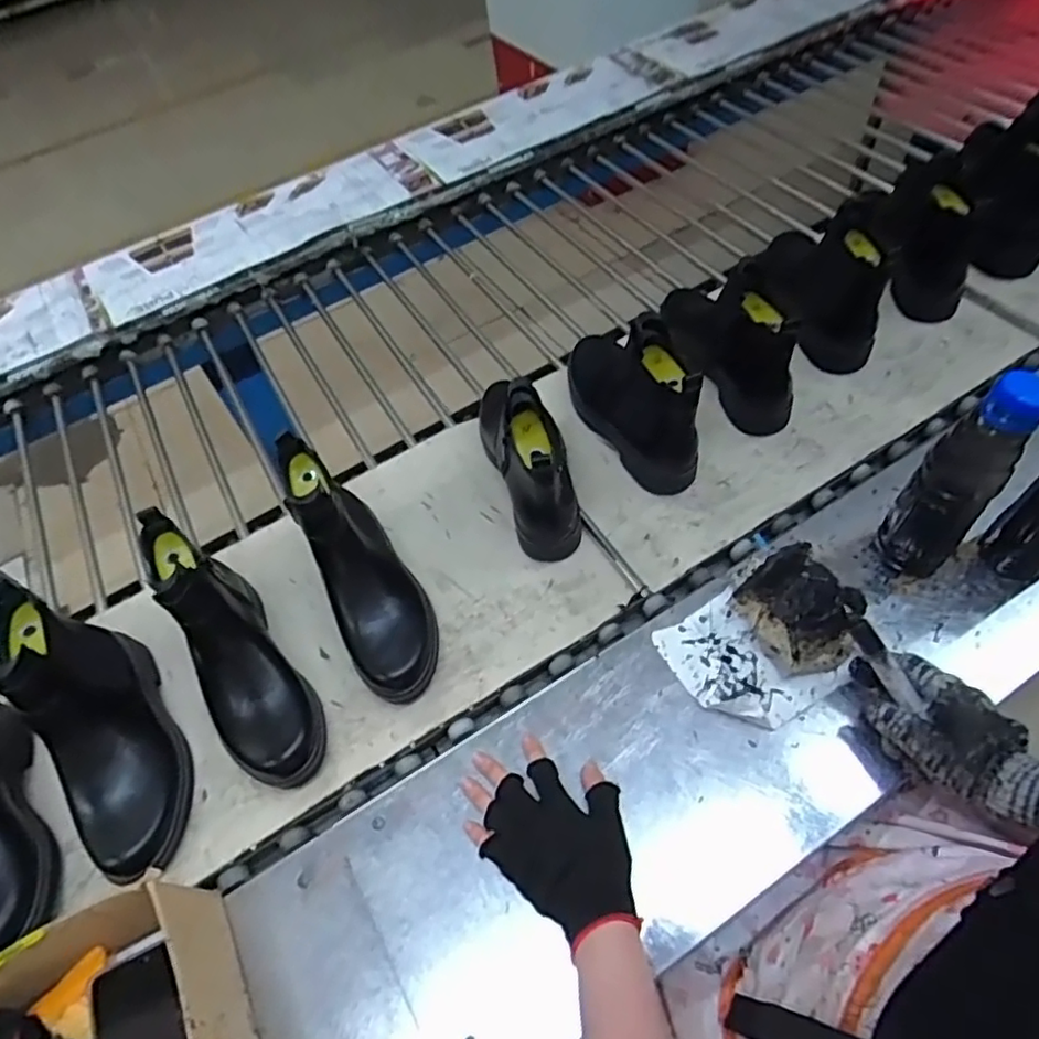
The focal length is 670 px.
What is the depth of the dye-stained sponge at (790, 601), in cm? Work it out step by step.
Edge pixels: (760, 564), (846, 661)
True span ≈ 11.5 cm
Span in pixels = √((846 − 760)² + (661 − 564)²) = 130 px
Depth = focal length × true span ÷ span in pixels = 670 × 11.5 ÷ 130 = 59.3 cm
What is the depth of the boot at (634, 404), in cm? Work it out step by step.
Edge pixels: (652, 313), (653, 494)
True span ≈ 20.8 cm
Span in pixels = √((653 − 652)² + (494 − 313)²) = 181 px
Depth = focal length × true span ÷ span in pixels = 670 × 20.8 ÷ 181 = 77.0 cm
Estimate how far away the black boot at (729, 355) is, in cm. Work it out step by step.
Edge pixels: (680, 289), (778, 433)
True span ≈ 21.0 cm
Span in pixels = √((778 − 680)² + (433 − 289)²) = 174 px
Depth = focal length × true span ÷ span in pixels = 670 × 21.0 ÷ 174 = 80.9 cm
